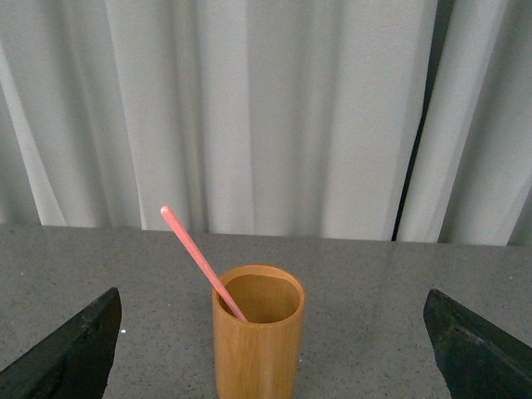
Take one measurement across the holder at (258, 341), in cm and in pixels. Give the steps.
Actual size ≈ 7.6 cm
Edges: (214, 343), (300, 343)
Size in the image = 300 - 214 = 86 px
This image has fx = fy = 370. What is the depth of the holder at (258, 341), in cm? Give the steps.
Distance = focal length × actual size / size in the image = 370 × 7.6 / 86 = 32.7 cm
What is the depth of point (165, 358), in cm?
42.1
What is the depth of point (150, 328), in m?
0.461
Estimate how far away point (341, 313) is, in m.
0.480
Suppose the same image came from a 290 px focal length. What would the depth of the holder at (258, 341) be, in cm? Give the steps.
Distance = focal length × actual size / size in the image = 290 × 7.6 / 86 = 25.6 cm
